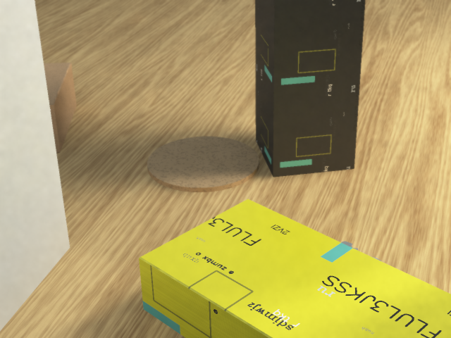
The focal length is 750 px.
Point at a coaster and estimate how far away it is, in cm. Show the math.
Pixel: (203, 164)
Edges: (147, 164), (258, 164)
Size in pixels = 258 - 147 = 111 px
Physical size: about 9.1 cm
Depth = focal length * physical size / size in pixels = 750 * 9.1 / 111 = 61.5 cm
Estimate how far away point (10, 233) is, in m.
0.436
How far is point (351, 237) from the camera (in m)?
0.515
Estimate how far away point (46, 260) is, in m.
0.481
